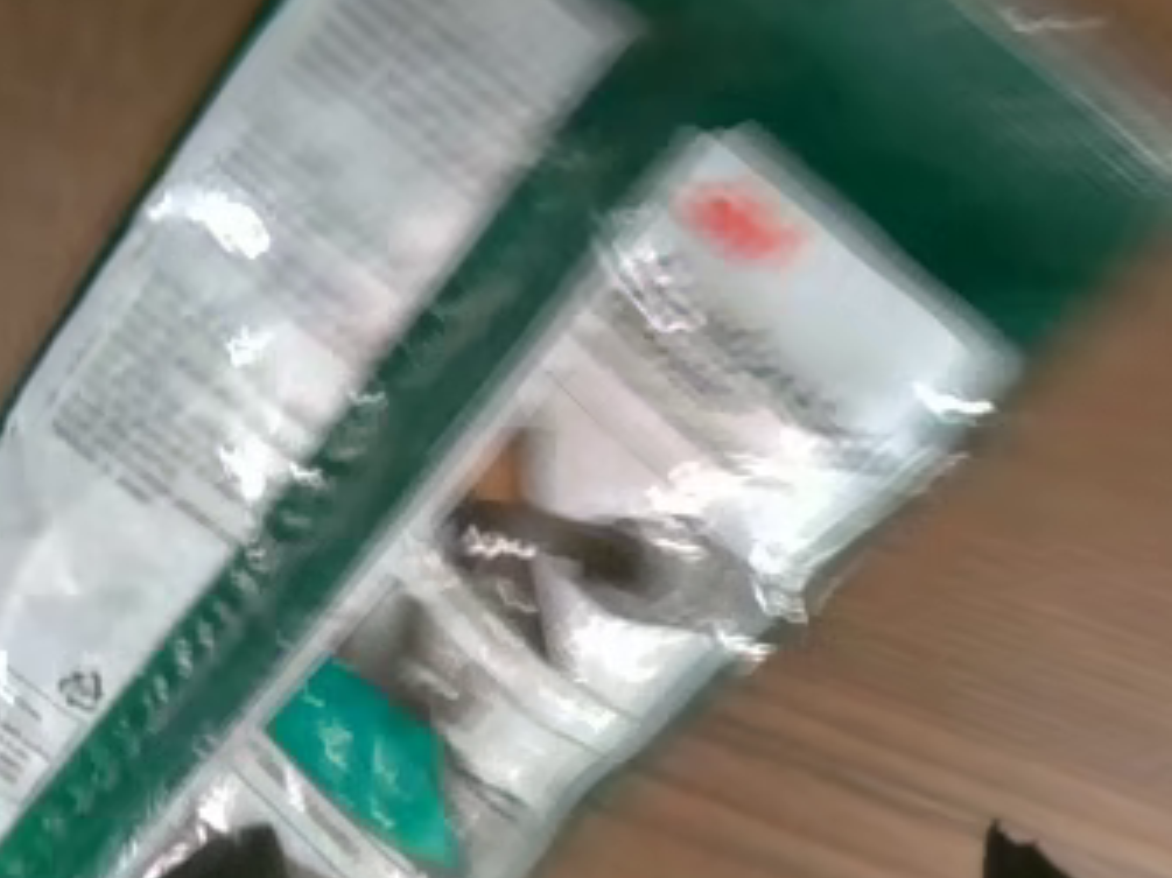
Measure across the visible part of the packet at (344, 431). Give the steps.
True span ≈ 13.6 cm
Opposite edges: (124, 223), (660, 730)
Span in the image = √((660 - 124)² + (730 - 223)²) = 738 px
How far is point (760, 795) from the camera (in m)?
0.208
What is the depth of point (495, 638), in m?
0.204
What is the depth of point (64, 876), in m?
0.221
